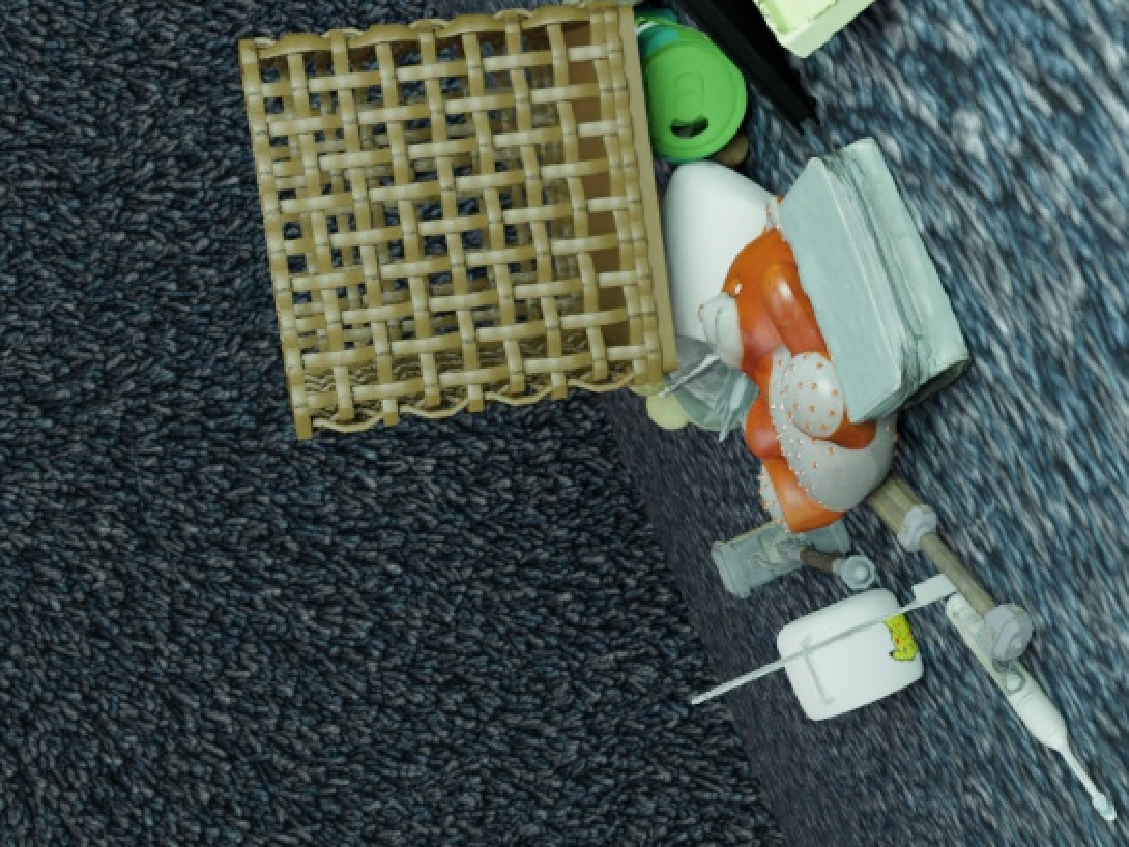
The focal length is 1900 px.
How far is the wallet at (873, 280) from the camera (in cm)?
97.0
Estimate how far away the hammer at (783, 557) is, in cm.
133.7
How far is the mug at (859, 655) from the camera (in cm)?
135.8
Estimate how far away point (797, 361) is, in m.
1.06
